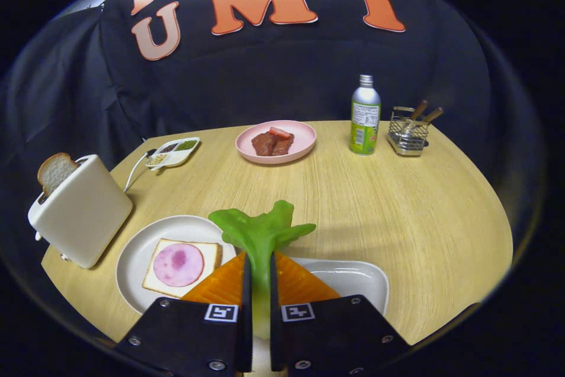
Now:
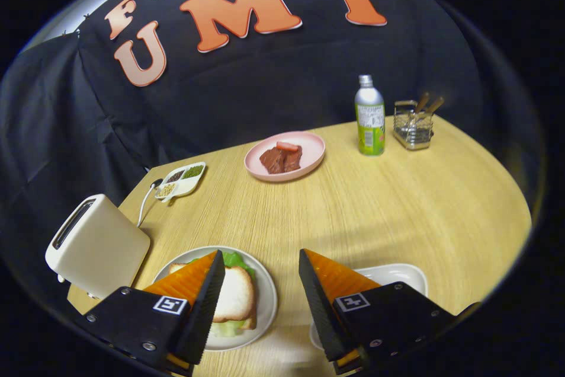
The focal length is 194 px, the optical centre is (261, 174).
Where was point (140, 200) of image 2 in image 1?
[130, 167]
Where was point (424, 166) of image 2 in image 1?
[411, 173]
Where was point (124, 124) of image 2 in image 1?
[129, 94]
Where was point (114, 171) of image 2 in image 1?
[111, 137]
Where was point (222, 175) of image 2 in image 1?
[213, 152]
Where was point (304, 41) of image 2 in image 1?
[316, 36]
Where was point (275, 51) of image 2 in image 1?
[287, 42]
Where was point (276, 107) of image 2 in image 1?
[278, 95]
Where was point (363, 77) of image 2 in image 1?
[364, 77]
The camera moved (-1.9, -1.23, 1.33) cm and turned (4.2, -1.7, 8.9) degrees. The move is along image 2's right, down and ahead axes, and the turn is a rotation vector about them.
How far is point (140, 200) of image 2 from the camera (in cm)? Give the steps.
Same point in image 1: (130, 167)
Lens distortion: too large to triangulate
Depth by eye ≈ 56.8 cm
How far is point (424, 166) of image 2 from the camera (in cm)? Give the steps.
Same point in image 1: (411, 173)
Lens distortion: too large to triangulate
Depth by eye ≈ 29.3 cm
